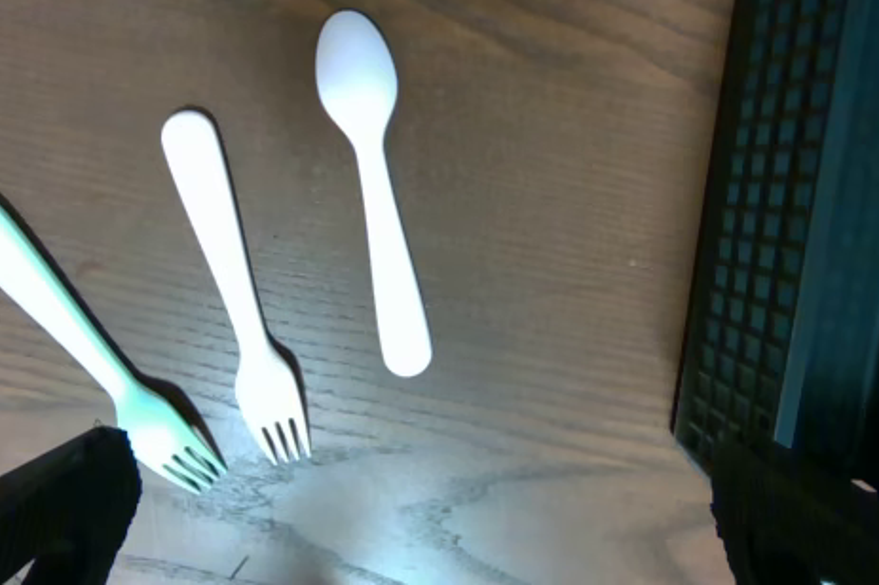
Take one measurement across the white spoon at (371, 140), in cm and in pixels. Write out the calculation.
Physical size ≈ 16.0 cm
Opposite edges: (340, 12), (426, 366)
Apparent size = √((426 - 340)² + (366 - 12)²) = 364 px
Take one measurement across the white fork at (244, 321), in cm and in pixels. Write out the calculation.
Physical size ≈ 16.0 cm
Opposite edges: (177, 112), (289, 459)
Apparent size = √((289 - 177)² + (459 - 112)²) = 365 px
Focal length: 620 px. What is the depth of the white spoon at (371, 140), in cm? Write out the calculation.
Distance = focal length × physical size / apparent size = 620 × 16.0 / 364 = 27.3 cm
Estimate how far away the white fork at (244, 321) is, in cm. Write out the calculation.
Distance = focal length × physical size / apparent size = 620 × 16.0 / 365 = 27.2 cm
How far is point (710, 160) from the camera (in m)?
0.29
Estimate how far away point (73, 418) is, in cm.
26.8
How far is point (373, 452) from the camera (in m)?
0.28
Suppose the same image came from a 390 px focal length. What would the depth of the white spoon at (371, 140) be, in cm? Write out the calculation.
Distance = focal length × physical size / apparent size = 390 × 16.0 / 364 = 17.1 cm
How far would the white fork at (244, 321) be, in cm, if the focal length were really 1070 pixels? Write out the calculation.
Distance = focal length × physical size / apparent size = 1070 × 16.0 / 365 = 46.9 cm
